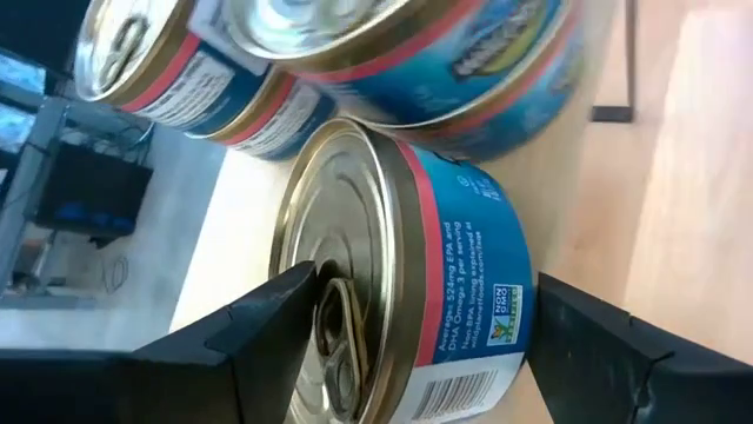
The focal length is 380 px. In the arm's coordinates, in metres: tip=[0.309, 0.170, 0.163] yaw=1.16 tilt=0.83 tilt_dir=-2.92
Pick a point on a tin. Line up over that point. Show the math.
Tin: pixel (150, 70)
Where the gripper would land: (414, 281)
Gap right in the picture ~ -0.074 m
Gap up in the picture ~ 0.073 m
Picture right, in the arm's axes = (cos(yaw), sin(yaw)) = (cos(1.16), sin(1.16)) = (0.399, 0.917)
Picture up, in the arm's axes = (-sin(yaw), cos(yaw)) = (-0.917, 0.399)
Move = gap right * picture right + gap up * picture up = -0.074 * (0.399, 0.917) + 0.073 * (-0.917, 0.399) = (-0.096, -0.039) m
Goal = tip + move = (0.309, 0.170) + (-0.096, -0.039) = (0.213, 0.131) m
Distance to move = sqrt((-0.096)**2 + (-0.039)**2) = 0.104 m
Lined up already (within 0.02 m)? 0.104 >= 0.02, so no
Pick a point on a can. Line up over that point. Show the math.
Can: pixel (398, 217)
Where the gripper would land: (414, 281)
Gap right in the picture ~ 0.014 m (measured in the arm's xy plane; from this camera angle, the point appears left of the landing spot)
Gap up in the picture ~ 0.010 m
Picture right, in the arm's axes = (cos(yaw), sin(yaw)) = (cos(1.16), sin(1.16)) = (0.399, 0.917)
Picture up, in the arm's axes = (-sin(yaw), cos(yaw)) = (-0.917, 0.399)
Move = gap right * picture right + gap up * picture up = 0.014 * (0.399, 0.917) + 0.010 * (-0.917, 0.399) = (-0.004, 0.017) m
Goal = tip + move = (0.309, 0.170) + (-0.004, 0.017) = (0.305, 0.187) m
Distance to move = sqrt((-0.004)**2 + 0.017**2) = 0.017 m
Lined up already (within 0.02 m)? 0.017 < 0.02, so yes
